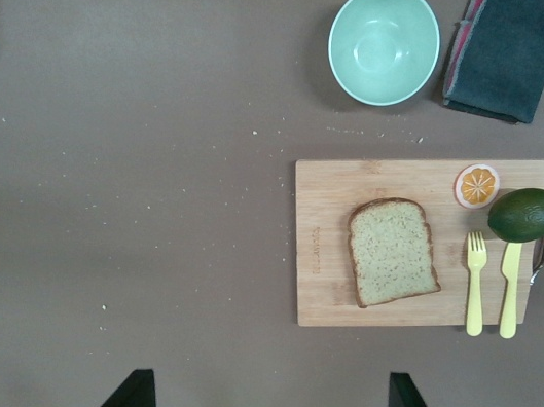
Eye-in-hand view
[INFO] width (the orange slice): 6 cm
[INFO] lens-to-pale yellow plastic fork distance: 55 cm
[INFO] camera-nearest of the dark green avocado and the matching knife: the dark green avocado
